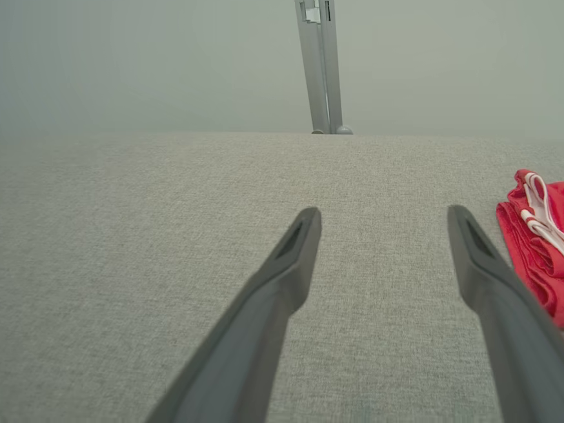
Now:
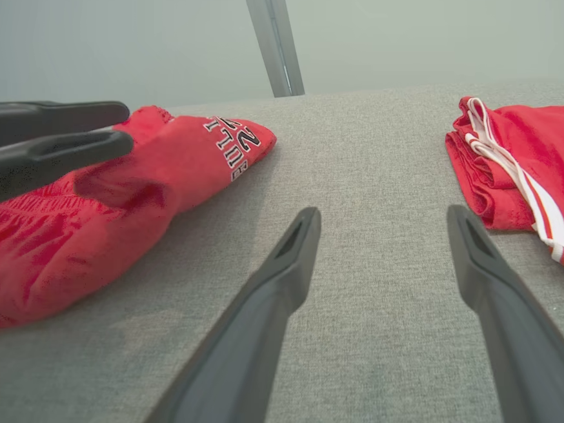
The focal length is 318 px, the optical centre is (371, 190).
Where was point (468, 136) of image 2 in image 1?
[524, 213]
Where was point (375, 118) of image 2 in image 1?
[422, 174]
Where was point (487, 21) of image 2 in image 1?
[532, 75]
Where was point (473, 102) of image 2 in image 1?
[532, 177]
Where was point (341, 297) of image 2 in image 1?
[388, 387]
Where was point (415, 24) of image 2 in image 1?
[460, 71]
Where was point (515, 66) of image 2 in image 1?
[556, 120]
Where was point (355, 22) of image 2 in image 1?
[401, 64]
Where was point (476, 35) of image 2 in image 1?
[520, 87]
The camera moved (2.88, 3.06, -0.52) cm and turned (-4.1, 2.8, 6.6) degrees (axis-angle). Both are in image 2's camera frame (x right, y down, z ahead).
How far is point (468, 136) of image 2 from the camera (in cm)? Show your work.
Match in image 1: (524, 213)
Lens distortion: small
Without the rotation = (524, 213) rotated by (4.1, -2.8, -6.6) degrees = (506, 174)
Shift in x = 506 - 468 = 38 px
Pixels from centre = 506 - 371 = 135 px
Depth = (focal length * move right - pixels from centre * move ahead) / shift = (318 * 2.88 - 135 * (-0.52)) / 38 = (915.84 - (-70.2)) / 38 = 986.04 / 38 = 25.9 cm
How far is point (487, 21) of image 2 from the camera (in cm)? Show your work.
Match in image 1: (532, 75)
Lens distortion: small
Without the rotation = (532, 75) rotated by (4.1, -2.8, -6.6) degrees = (502, 34)
Shift in x = 502 - 487 = 15 px
Pixels from centre = 502 - 371 = 131 px
Depth = (focal length * move right - pixels from centre * move ahead) / shift = (318 * 2.88 - 131 * (-0.52)) / 15 = (915.84 - (-68.12)) / 15 = 983.96 / 15 = 65.6 cm
